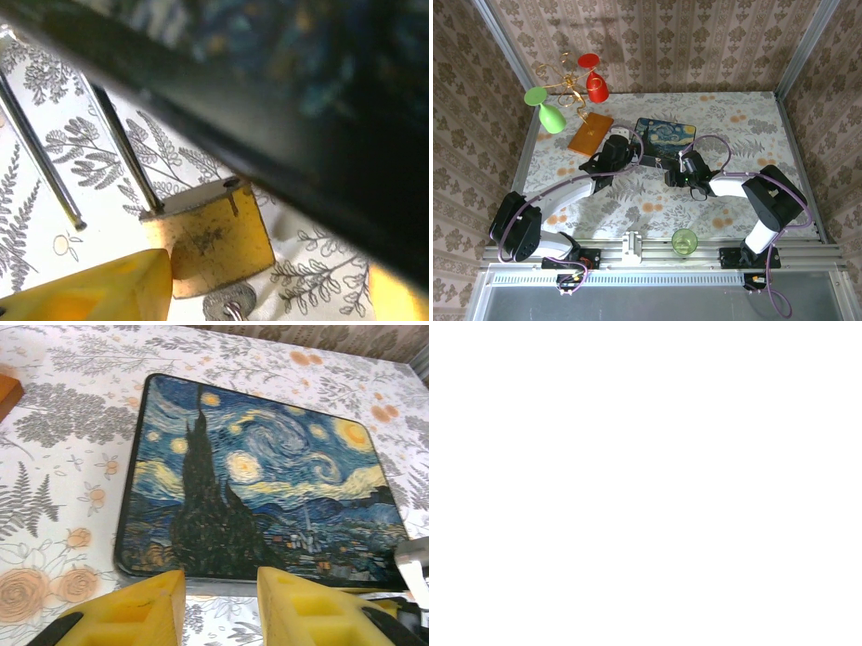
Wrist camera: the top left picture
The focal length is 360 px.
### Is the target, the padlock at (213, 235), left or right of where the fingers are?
left

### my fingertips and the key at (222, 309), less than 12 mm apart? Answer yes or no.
no

